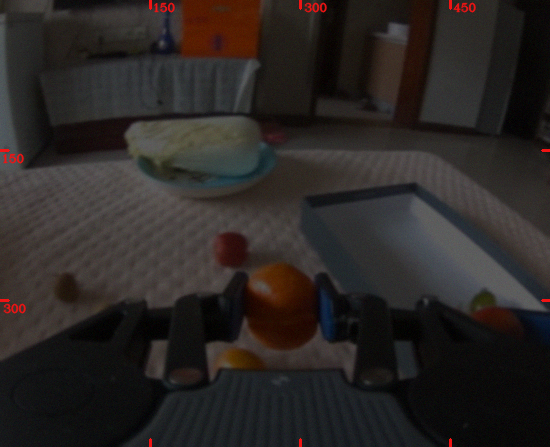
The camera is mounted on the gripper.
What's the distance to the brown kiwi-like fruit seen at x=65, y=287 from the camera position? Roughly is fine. roughly 240 millimeters
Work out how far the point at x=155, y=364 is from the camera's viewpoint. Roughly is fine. roughly 212 millimeters
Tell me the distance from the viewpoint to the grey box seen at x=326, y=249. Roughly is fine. roughly 314 millimeters
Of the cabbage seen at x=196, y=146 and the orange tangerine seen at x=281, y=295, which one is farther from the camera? the cabbage
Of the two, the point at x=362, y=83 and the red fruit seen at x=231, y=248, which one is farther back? the point at x=362, y=83
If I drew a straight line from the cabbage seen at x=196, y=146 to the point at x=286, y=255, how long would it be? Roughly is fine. roughly 196 millimeters
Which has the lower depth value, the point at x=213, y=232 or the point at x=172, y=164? the point at x=213, y=232
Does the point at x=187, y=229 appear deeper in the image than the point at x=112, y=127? no
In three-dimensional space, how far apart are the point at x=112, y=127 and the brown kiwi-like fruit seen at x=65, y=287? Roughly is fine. roughly 1612 millimeters
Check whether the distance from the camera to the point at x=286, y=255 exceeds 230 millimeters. yes
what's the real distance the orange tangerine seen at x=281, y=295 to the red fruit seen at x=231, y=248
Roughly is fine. roughly 178 millimeters
